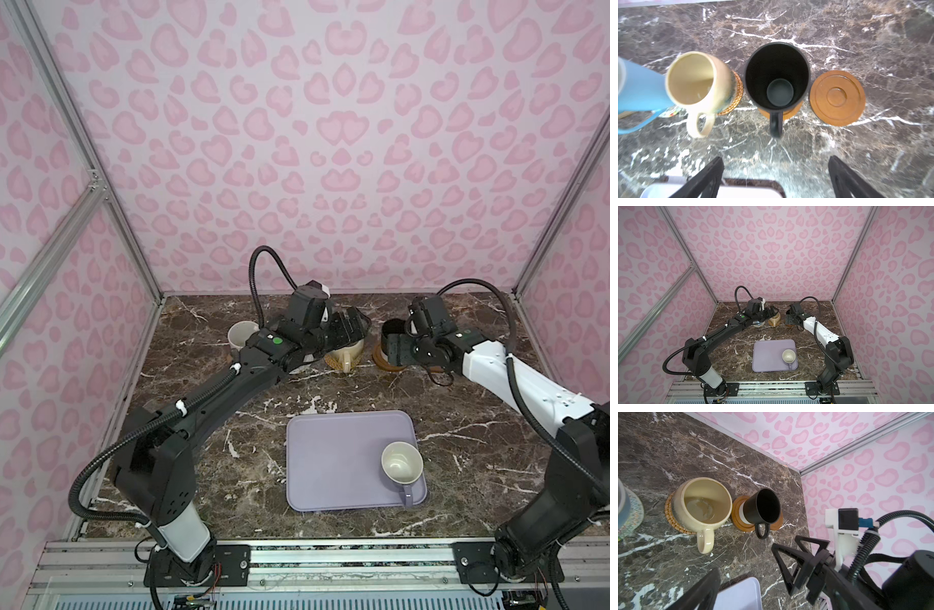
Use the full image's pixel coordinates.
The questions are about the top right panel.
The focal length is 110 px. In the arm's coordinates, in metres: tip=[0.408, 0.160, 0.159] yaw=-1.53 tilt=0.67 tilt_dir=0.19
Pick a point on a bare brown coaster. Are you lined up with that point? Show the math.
Bare brown coaster: pixel (838, 97)
Going straight down, the gripper lands at: (781, 138)
Error right in the picture ≈ 0.119 m
Error up in the picture ≈ 0.077 m
Picture right, in the arm's axes = (cos(yaw), sin(yaw)) = (cos(-1.53), sin(-1.53)) = (0.041, -0.999)
Picture up, in the arm's axes = (-sin(yaw), cos(yaw)) = (0.999, 0.041)
Move = error right · picture right + error up · picture up = 0.119 · (0.041, -0.999) + 0.077 · (0.999, 0.041) = (0.082, -0.116) m
Target = tip + move = (0.408, 0.160) + (0.082, -0.116) = (0.490, 0.044) m
Length of the move = √(0.082² + (-0.116)²) = 0.142 m
Lined up (within 0.02 m)? 0.142 ≥ 0.02, so no
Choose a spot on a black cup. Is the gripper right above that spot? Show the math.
Black cup: pixel (777, 77)
Going straight down, the gripper lands at: (781, 138)
Error right in the picture ≈ -0.006 m
Error up in the picture ≈ 0.119 m
Picture right, in the arm's axes = (cos(yaw), sin(yaw)) = (cos(-1.53), sin(-1.53)) = (0.041, -0.999)
Picture up, in the arm's axes = (-sin(yaw), cos(yaw)) = (0.999, 0.041)
Move = error right · picture right + error up · picture up = -0.006 · (0.041, -0.999) + 0.119 · (0.999, 0.041) = (0.119, 0.011) m
Target = tip + move = (0.408, 0.160) + (0.119, 0.011) = (0.527, 0.171) m
Length of the move = √(0.119² + 0.011²) = 0.120 m
Lined up (within 0.02 m)? 0.120 ≥ 0.02, so no
